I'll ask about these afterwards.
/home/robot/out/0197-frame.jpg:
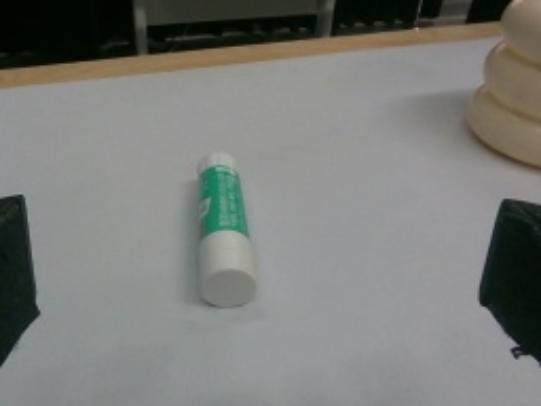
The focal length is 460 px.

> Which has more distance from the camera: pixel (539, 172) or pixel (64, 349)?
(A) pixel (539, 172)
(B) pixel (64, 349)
A
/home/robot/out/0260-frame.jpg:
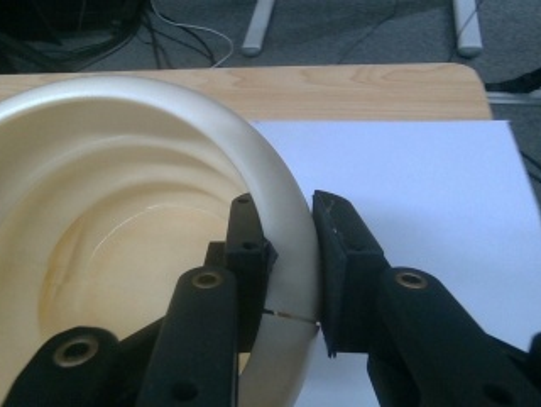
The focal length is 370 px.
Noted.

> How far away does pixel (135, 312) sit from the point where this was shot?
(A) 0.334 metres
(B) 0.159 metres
B
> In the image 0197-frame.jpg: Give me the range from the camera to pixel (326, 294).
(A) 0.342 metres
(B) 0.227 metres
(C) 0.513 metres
B
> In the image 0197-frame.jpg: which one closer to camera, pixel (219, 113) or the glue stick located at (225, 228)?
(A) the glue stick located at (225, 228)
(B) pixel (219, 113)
A
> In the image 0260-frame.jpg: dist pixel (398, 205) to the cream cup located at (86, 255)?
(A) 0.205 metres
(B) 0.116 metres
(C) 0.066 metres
A
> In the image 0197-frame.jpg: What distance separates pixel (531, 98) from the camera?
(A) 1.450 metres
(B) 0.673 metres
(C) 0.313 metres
C
